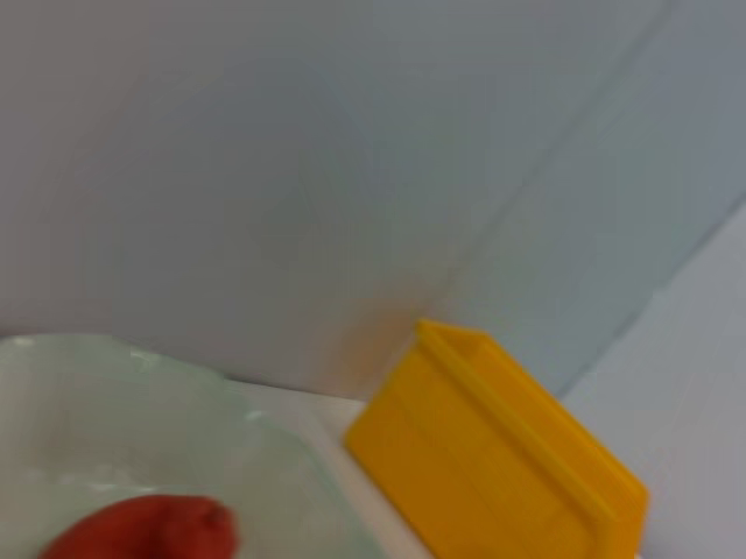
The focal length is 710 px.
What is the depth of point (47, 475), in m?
0.335
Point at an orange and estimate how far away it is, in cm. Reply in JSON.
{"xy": [140, 531], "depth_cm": 27.3}
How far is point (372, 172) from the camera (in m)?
0.477
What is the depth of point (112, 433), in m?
0.360
